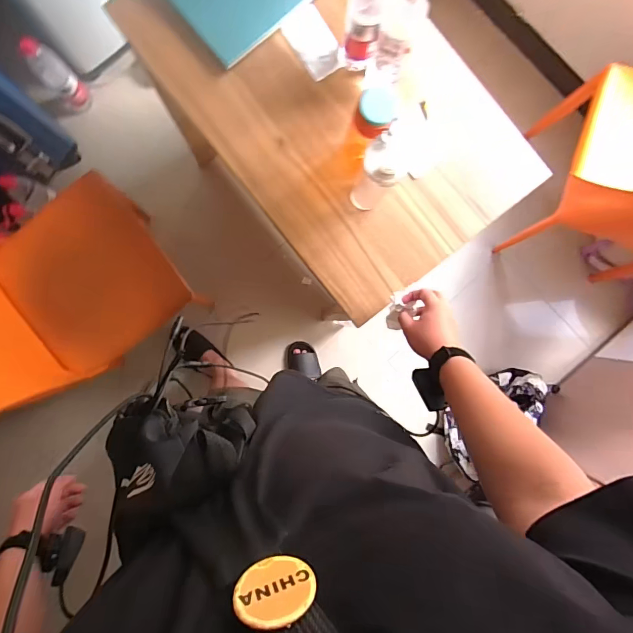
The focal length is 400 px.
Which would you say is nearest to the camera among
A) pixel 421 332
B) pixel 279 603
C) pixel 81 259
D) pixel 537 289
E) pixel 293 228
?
pixel 279 603

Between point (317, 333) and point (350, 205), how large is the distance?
2.668 ft

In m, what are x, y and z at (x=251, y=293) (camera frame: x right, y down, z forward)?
(-0.248, -0.086, 1.501)

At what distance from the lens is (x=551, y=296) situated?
75.43 inches

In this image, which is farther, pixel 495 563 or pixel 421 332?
pixel 421 332

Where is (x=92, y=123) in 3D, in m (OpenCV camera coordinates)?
(-0.897, -0.771, 1.543)

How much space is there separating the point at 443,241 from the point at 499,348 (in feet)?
3.448

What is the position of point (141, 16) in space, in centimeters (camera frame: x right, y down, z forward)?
(-33.5, -57.3, 74.4)

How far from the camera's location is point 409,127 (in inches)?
31.30

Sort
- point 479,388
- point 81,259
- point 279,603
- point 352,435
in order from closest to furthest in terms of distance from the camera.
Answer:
point 279,603 → point 352,435 → point 479,388 → point 81,259

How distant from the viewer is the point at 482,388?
51.4cm

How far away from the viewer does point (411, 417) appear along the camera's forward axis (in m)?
1.455

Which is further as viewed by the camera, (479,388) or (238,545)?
(479,388)

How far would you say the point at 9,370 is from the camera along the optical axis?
930 millimetres

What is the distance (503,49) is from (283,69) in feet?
4.062

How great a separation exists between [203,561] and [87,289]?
1047 millimetres

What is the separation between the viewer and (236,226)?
4.669ft

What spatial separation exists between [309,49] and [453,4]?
3.801 ft

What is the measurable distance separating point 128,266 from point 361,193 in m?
0.725

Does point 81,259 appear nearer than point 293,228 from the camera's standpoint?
No

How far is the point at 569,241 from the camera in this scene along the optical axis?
174.3 centimetres

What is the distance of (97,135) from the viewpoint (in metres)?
1.581

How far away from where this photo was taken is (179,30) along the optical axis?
29.43 inches
